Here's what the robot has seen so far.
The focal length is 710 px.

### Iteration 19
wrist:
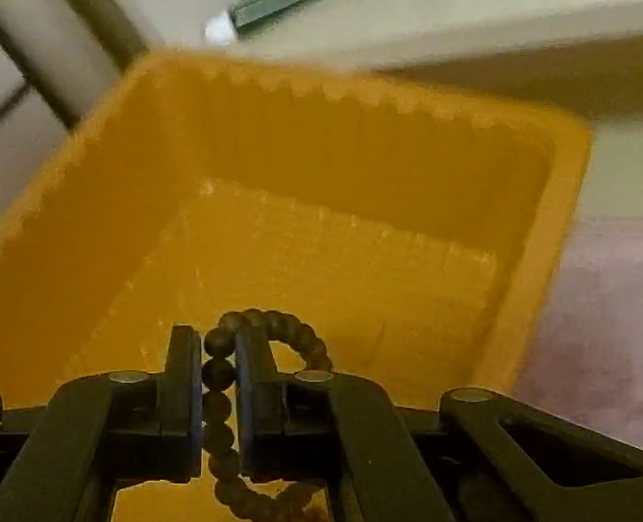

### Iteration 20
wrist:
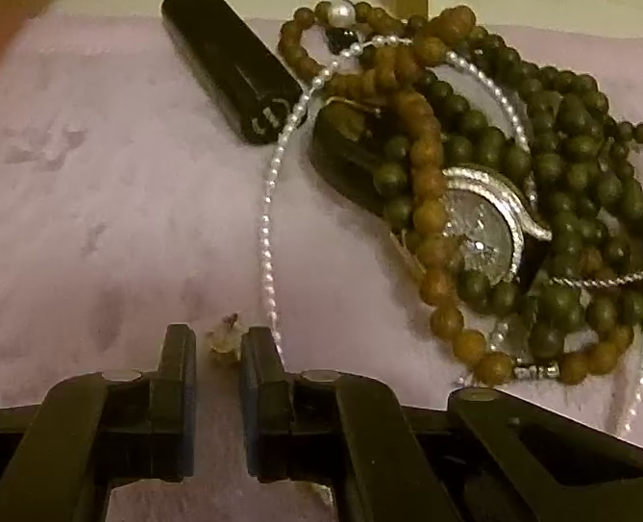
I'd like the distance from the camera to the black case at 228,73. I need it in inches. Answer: Roughly 8.8 inches
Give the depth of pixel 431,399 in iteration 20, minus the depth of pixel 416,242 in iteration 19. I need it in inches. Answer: -6.1 inches
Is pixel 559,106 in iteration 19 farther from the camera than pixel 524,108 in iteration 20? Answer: Yep
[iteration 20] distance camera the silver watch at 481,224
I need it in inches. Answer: Roughly 6.7 inches
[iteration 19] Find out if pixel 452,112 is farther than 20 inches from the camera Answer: Nope
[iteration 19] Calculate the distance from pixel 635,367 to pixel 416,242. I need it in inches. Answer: Roughly 4.7 inches
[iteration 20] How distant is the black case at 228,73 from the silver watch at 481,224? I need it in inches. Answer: Roughly 4.0 inches
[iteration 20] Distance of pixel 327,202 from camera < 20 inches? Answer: Yep
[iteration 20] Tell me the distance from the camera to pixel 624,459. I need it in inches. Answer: Roughly 2.9 inches
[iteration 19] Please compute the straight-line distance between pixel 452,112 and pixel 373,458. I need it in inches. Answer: Roughly 8.5 inches
